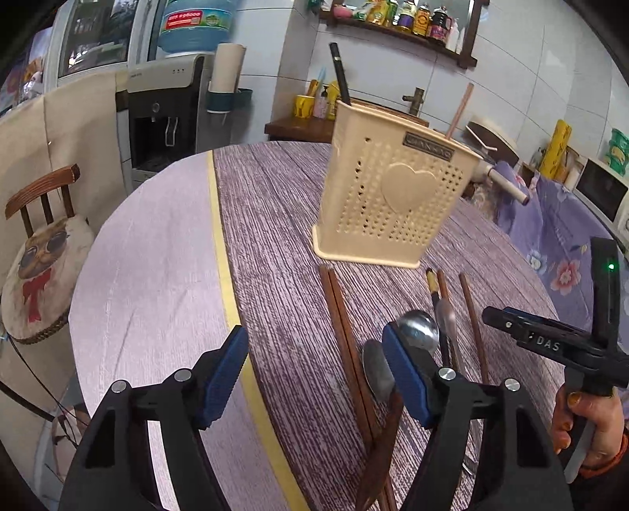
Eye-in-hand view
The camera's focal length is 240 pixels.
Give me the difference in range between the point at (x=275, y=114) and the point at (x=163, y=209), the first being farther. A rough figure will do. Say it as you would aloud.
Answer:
twenty-one inches
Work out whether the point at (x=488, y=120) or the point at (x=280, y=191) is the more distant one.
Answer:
the point at (x=488, y=120)
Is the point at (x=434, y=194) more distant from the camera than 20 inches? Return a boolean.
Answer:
false
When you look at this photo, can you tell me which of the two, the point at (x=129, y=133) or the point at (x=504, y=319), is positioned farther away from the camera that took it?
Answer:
the point at (x=129, y=133)
